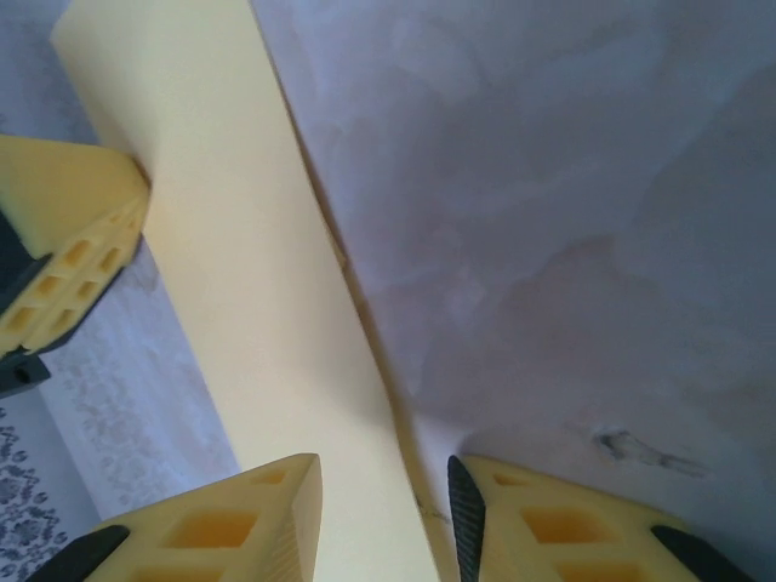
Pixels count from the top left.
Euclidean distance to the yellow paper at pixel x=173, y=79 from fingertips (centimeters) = 10.4
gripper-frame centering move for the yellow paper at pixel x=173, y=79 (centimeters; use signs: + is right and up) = -5.2, 7.0
